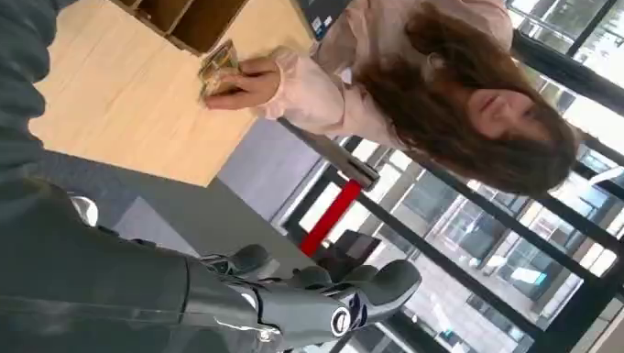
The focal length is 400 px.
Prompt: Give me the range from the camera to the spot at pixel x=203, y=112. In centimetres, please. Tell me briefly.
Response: Roughly 59.3 cm from the viewpoint.

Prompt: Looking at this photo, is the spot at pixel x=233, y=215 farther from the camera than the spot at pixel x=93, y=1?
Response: Yep

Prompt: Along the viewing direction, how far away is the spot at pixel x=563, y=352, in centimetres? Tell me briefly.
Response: It's about 282.5 cm away.

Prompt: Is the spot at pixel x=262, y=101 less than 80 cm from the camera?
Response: Yep

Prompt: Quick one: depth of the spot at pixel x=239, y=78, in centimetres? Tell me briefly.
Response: Approximately 57.9 cm.

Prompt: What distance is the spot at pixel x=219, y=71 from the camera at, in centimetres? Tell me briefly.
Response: Close to 55.6 cm.

